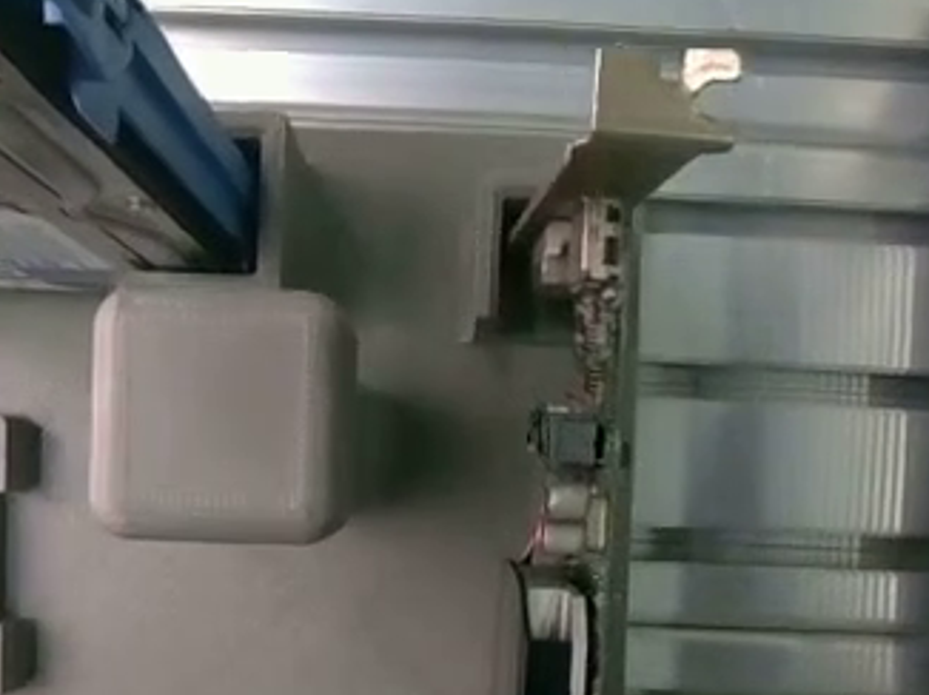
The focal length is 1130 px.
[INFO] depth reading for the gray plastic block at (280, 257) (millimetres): 226
